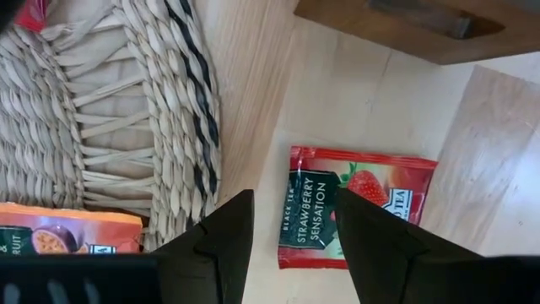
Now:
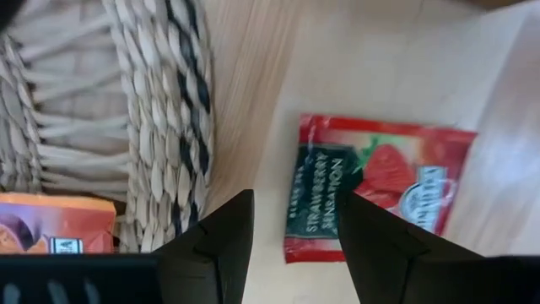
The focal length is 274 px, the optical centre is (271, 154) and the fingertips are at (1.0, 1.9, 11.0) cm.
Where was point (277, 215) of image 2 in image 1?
[272, 229]
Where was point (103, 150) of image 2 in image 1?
[133, 175]
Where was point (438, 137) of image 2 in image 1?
[405, 165]
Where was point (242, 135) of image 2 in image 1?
[244, 164]
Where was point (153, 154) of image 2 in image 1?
[172, 179]
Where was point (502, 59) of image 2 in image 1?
[457, 102]
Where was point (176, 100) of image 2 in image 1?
[192, 136]
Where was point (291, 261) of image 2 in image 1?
[284, 267]
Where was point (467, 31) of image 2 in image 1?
[427, 79]
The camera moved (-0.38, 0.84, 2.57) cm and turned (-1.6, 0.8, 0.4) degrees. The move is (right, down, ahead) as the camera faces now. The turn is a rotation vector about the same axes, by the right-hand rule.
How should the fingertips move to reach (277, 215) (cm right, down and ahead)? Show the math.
In image 1: (272, 229)
Lens distortion: small
Without the rotation = (272, 229) rotated by (1.6, -0.8, -0.4) degrees = (269, 221)
Shift in x = 269 − 277 = -8 px, too small to triangulate
Depth ≈ 12.0 cm
Right of the camera = (x − centre x) × depth ÷ focal length = (277 − 271) × 12.0 ÷ 274 = 0.3 cm
Down from the camera = (y − centre y) × depth ÷ focal length = (215 − 154) × 12.0 ÷ 274 = 2.7 cm
Offset = (right, down, depth) − fingertips = (0.3, 2.7, 12.0) − (1.0, 1.9, 11.0) = (-0.7, 0.8, 1.0) cm
Is that point where the fingertips would close? maybe
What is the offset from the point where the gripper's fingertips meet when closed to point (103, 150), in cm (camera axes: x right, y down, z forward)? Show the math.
In image 1: (133, 175)
Lens distortion: small
Without the rotation = (133, 175) rotated by (1.6, -0.8, -0.4) degrees = (129, 168)
Shift in x = 129 − 103 = 26 px
Pixels from centre = 129 − 271 = -142 px
Depth = (focal length × move right − pixels from centre × move ahead) ÷ shift = (274 × (-0.38) − (-142) × 2.57) ÷ 26 = (-104.12 − (-364.94)) ÷ 26 = 260.82 ÷ 26 = 10.0 cm
Right of the camera = (x − centre x) × depth ÷ focal length = (103 − 271) × 10.0 ÷ 274 = -6.1 cm
Down from the camera = (y − centre y) × depth ÷ focal length = (150 − 154) × 10.0 ÷ 274 = -0.1 cm
Offset = (right, down, depth) − fingertips = (-6.1, -0.1, 10.0) − (1.0, 1.9, 11.0) = (-7.1, -2.0, -1.0) cm
Is that point where the fingertips would close? no
